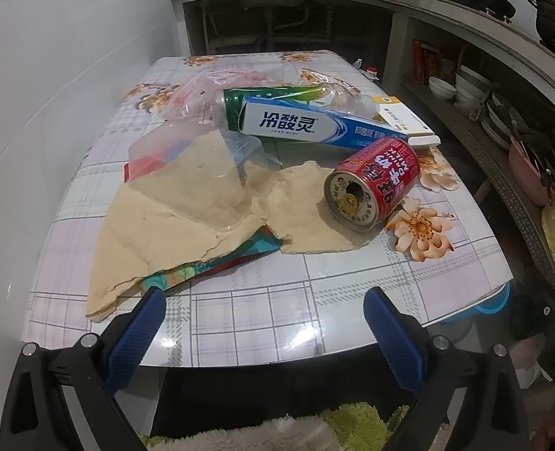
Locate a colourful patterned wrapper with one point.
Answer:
(222,263)

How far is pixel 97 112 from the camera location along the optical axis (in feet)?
1.108

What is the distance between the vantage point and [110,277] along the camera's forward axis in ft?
0.574

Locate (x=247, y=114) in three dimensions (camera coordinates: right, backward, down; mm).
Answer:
(-28, -219, -107)

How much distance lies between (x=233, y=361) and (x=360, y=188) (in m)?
0.166

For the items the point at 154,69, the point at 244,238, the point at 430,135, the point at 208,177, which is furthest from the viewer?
the point at 154,69

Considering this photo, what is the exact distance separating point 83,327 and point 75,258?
0.080 metres

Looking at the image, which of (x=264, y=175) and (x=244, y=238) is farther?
(x=264, y=175)

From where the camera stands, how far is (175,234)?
201 mm

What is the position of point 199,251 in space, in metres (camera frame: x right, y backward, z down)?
(-0.062, -0.187, 0.021)

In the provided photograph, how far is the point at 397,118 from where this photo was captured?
0.991 feet

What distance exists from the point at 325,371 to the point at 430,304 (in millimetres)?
111

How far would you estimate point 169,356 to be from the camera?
15.4 centimetres

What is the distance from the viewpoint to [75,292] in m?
0.173

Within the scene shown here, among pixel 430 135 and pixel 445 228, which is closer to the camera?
pixel 445 228

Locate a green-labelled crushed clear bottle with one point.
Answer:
(281, 96)

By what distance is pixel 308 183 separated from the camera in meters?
0.241

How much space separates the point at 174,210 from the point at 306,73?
377 millimetres

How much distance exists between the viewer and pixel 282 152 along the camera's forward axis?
29.1 centimetres
